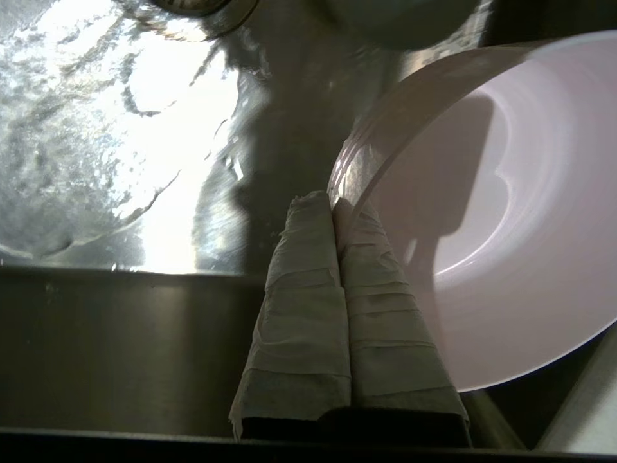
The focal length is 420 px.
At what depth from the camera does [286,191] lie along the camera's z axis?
15.19 inches

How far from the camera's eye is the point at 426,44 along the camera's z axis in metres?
0.336

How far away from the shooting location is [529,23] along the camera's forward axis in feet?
1.052

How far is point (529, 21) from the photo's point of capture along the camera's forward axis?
320 millimetres

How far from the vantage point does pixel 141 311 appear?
14.17 inches

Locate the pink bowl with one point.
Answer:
[527, 212]

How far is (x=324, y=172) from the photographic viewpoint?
38.5 cm
